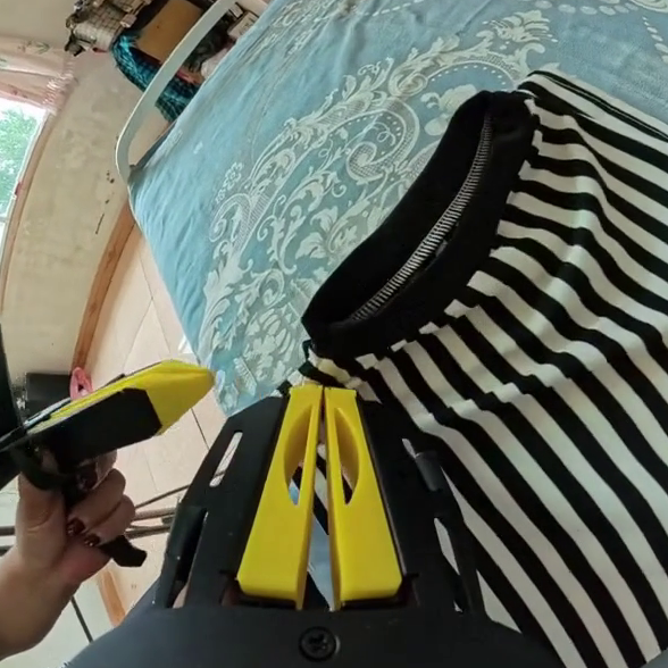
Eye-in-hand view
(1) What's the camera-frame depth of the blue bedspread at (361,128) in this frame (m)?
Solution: Relative to the camera, the blue bedspread at (361,128) sits at a depth of 0.278 m.
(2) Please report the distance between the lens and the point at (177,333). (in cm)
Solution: Seen from the camera, the point at (177,333) lies at a depth of 158.1 cm.
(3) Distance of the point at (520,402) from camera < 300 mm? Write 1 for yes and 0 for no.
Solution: 1
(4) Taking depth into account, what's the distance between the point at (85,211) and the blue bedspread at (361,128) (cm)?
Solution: The point at (85,211) and the blue bedspread at (361,128) sit about 312.3 cm from each other.
